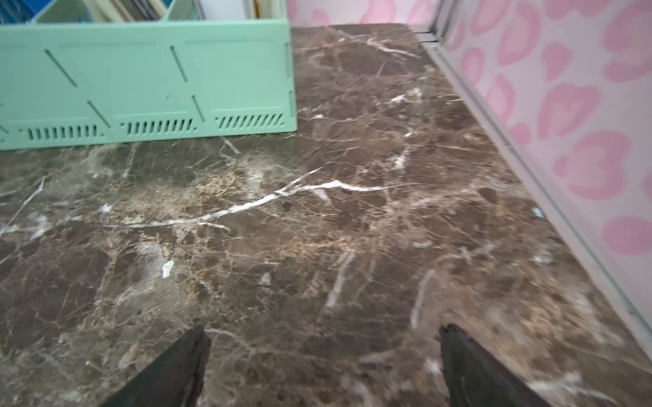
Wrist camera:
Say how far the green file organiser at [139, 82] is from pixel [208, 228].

118 millimetres

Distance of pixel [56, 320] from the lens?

141 millimetres

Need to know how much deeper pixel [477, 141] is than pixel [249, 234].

66 millimetres

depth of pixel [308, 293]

157 millimetres

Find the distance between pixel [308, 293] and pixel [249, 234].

61 millimetres

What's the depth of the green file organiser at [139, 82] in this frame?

181 millimetres

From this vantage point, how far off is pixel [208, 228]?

178 millimetres

